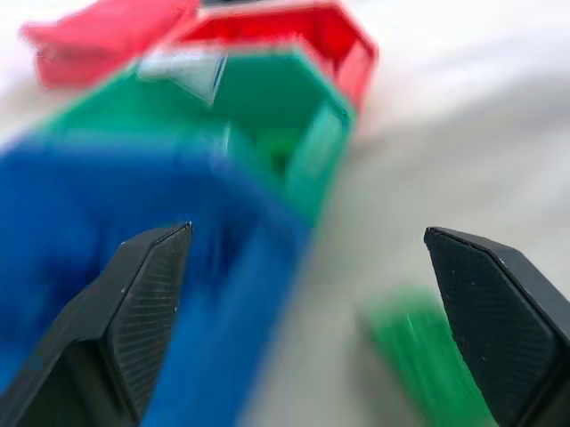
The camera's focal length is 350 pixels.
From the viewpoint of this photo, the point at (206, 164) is 14 cm away.
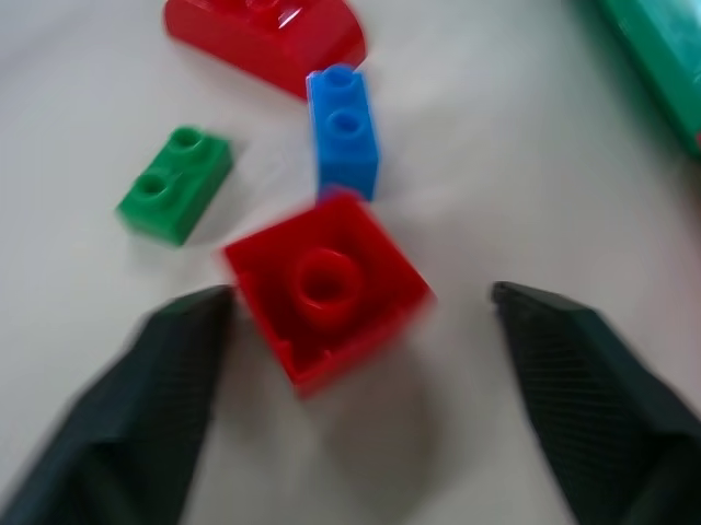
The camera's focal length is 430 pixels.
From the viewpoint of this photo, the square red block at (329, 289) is 10 cm away.
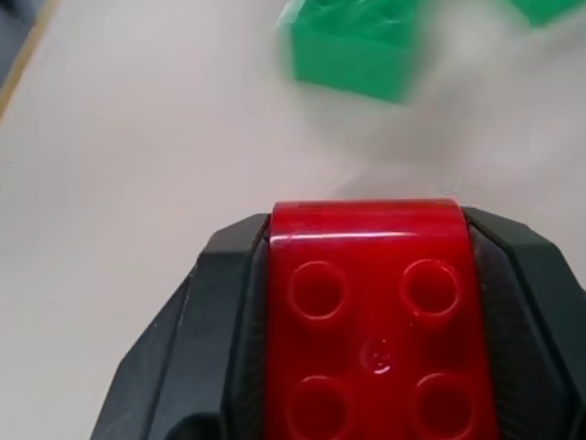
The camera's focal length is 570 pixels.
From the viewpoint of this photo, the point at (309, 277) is 8 cm away.
